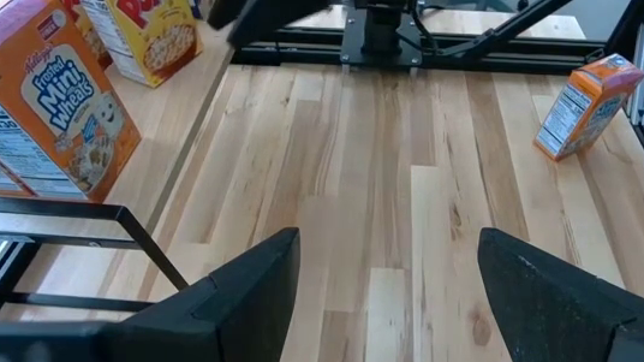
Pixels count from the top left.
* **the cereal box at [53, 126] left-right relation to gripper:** Left
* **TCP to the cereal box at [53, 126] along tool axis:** 0.14 meters
